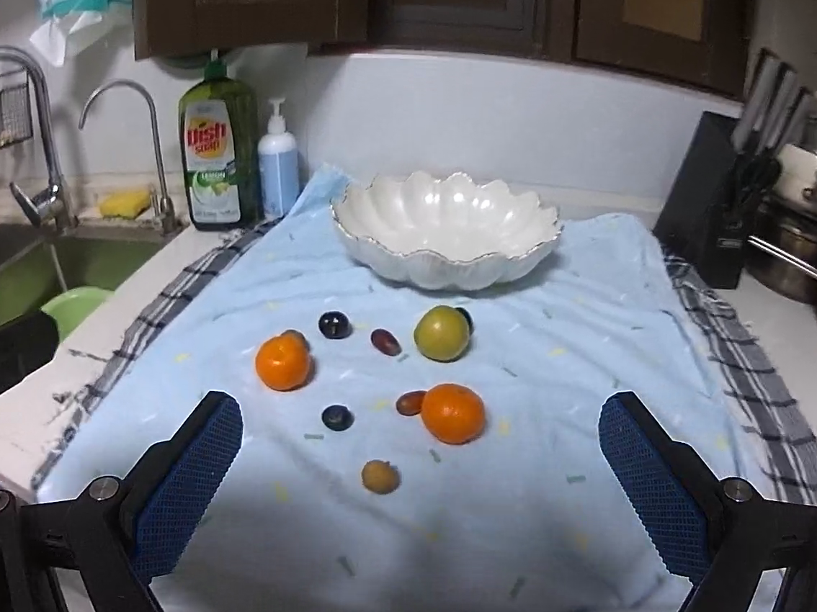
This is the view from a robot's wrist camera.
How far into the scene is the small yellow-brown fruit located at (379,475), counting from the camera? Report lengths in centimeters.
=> 26.1
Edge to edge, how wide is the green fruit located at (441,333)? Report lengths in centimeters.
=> 5.0
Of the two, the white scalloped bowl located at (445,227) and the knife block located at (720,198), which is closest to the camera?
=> knife block
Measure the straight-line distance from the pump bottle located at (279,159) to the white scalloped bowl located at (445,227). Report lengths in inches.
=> 10.2
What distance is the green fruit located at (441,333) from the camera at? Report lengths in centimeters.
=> 37.2
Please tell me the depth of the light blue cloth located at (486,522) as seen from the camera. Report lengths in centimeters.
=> 23.9
